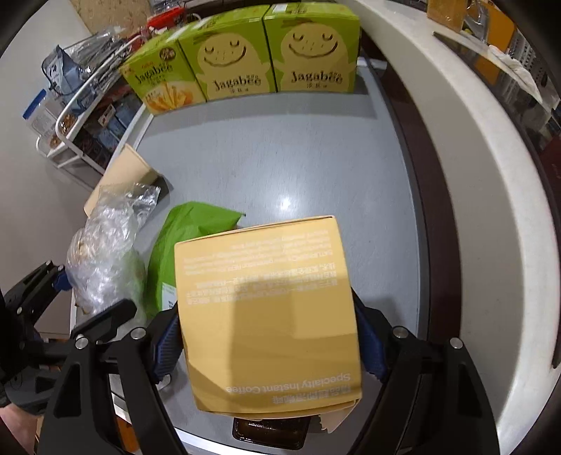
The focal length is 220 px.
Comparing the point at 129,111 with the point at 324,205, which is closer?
the point at 324,205

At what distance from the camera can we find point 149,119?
0.275 metres

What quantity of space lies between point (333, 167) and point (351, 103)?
109mm

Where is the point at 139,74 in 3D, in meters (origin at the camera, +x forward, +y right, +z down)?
(0.189, -0.177, -0.219)

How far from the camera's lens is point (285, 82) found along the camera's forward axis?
0.220 meters

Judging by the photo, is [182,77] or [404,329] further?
[182,77]

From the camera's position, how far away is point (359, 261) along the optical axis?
16.0cm

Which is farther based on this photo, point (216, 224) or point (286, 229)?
point (216, 224)

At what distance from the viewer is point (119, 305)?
108 mm

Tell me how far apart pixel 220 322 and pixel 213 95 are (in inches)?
11.39

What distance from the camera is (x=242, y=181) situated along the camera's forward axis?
0.663ft

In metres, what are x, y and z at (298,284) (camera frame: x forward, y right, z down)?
(0.080, 0.011, 0.018)

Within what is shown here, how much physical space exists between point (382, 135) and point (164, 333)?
0.252 meters

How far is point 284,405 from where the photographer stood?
66 millimetres

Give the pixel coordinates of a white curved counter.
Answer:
(455,175)

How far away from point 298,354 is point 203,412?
147 mm

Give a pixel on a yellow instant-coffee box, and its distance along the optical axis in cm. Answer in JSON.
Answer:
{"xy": [266, 314], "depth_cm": 7.8}

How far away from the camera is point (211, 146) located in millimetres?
226

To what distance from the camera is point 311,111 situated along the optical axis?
21.9 centimetres
